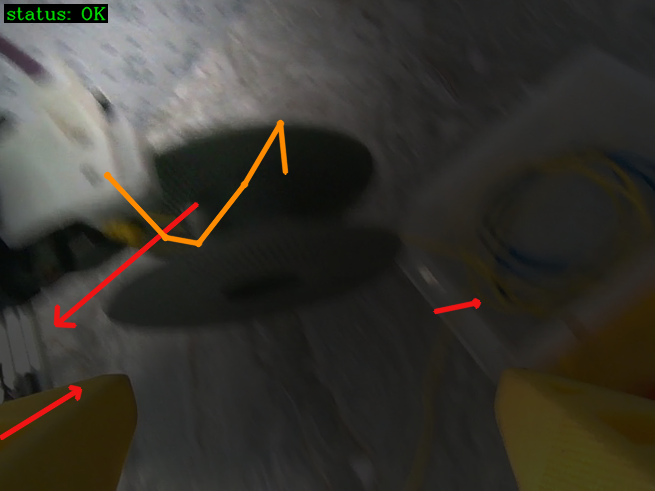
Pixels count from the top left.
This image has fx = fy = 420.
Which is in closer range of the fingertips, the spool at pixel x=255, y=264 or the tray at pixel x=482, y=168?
The spool
